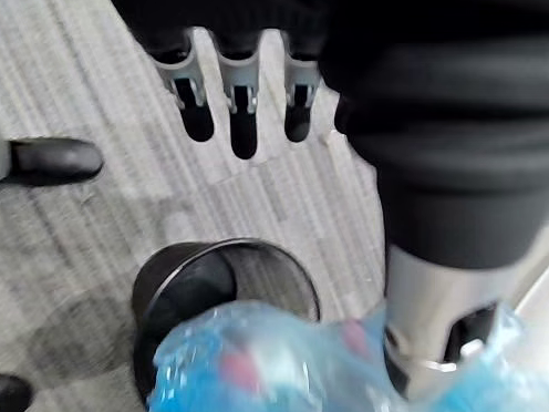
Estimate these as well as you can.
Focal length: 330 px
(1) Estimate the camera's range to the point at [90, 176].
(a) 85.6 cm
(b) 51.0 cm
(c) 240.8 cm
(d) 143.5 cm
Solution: b
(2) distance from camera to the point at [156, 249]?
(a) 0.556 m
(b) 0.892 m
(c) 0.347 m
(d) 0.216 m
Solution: a
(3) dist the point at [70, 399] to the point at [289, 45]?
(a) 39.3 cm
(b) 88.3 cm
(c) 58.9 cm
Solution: c
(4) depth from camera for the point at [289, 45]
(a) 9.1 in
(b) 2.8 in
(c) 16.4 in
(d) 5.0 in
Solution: d
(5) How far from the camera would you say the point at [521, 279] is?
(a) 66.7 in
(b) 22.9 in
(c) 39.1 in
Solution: b
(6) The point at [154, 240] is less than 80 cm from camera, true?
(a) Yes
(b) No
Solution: a
